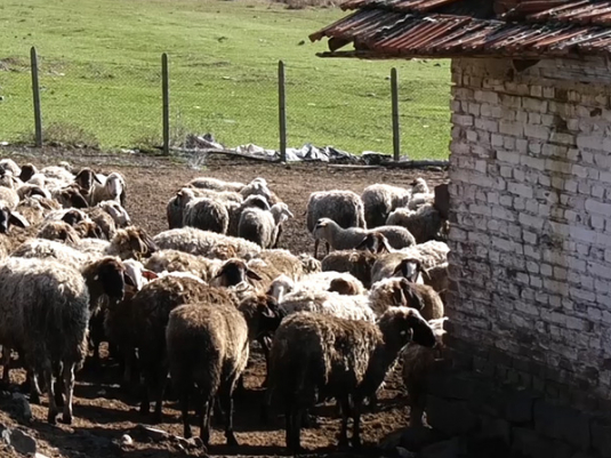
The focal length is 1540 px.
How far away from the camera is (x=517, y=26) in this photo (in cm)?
1185

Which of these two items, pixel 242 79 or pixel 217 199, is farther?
pixel 242 79

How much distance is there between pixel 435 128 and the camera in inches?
1365

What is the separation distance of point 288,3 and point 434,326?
2192 inches

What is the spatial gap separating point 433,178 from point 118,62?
20.2 meters

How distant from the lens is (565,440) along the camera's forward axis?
39.5 feet

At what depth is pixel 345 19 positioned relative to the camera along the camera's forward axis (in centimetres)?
1312

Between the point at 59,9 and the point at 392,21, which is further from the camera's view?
the point at 59,9

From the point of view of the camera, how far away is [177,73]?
4277 cm

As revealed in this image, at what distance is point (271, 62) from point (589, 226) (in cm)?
3514

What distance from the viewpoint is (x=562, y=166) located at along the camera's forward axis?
12.1 metres

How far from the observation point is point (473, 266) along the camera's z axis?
12930mm

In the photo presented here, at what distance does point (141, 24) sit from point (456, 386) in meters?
43.5

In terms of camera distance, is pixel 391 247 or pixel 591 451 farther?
pixel 391 247

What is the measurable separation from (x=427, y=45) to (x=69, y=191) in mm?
7731

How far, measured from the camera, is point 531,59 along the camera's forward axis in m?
12.0

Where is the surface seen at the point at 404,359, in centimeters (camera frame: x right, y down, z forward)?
(86, 113, 1344)

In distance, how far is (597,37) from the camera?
11017 millimetres

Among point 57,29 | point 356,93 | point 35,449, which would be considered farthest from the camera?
point 57,29

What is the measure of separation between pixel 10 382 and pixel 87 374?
1206mm

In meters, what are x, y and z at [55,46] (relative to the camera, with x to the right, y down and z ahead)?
(-7.70, -5.64, 46.96)

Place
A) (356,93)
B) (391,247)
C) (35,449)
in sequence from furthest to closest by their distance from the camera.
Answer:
(356,93)
(391,247)
(35,449)

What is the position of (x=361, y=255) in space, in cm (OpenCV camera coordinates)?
(58, 28, 1616)
